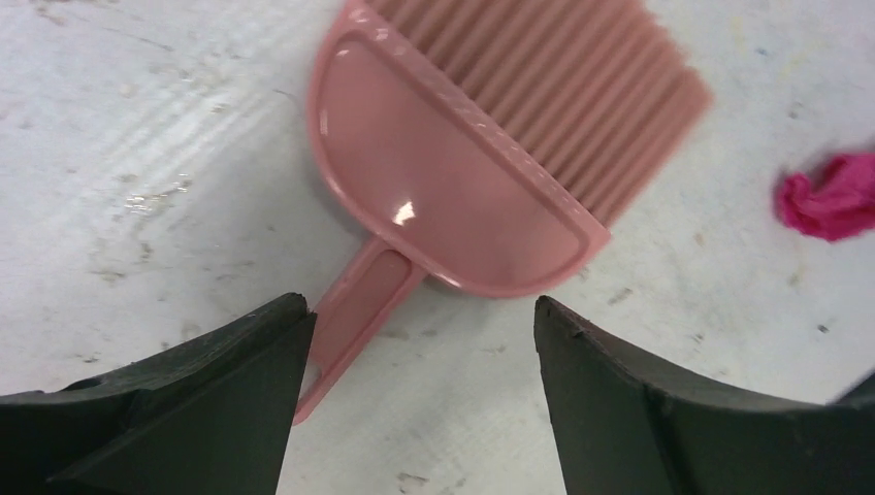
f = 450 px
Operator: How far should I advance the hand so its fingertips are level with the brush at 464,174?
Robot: 3.8 centimeters
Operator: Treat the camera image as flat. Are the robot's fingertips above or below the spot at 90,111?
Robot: below
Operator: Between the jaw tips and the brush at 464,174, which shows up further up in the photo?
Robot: the brush at 464,174
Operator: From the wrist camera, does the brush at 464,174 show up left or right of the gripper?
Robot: right
